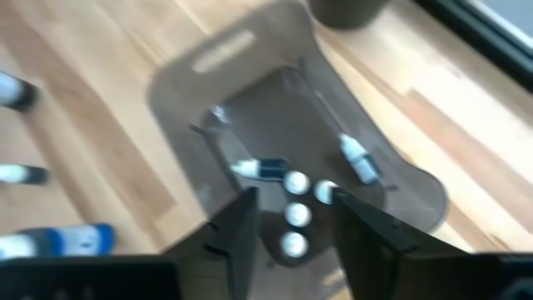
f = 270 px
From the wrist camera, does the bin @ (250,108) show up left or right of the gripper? Left.
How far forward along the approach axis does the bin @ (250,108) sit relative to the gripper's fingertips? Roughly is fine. 7 in.
